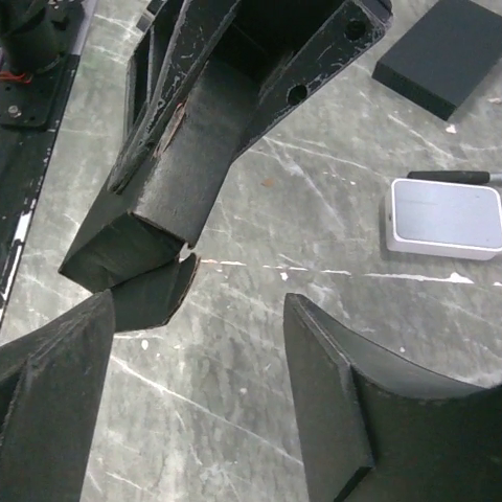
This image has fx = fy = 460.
Q1. sideways move needed to align with the silver-grey case at 447,218?
A1. 0.223 m to the right

Q2. Report fingertip-to-hammer at 497,176 range.
A2. Roughly 0.438 m

